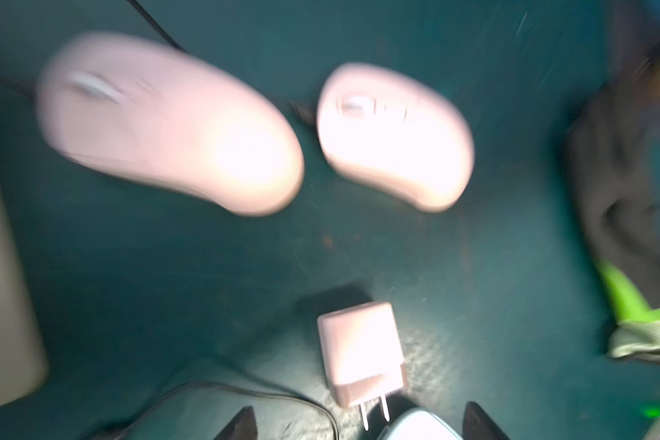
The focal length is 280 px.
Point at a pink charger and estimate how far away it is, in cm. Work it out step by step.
Position in the image: (362, 354)
Edge pixels: (326, 375), (404, 358)
Size in pixels = sqrt((404 - 326)^2 + (375 - 358)^2) = 80 px
Real size ≈ 4.2 cm
Depth = focal length * real size / size in pixels = 280 * 4.2 / 80 = 14.7 cm
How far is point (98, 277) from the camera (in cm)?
13.4
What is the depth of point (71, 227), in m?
0.132
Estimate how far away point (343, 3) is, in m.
0.185
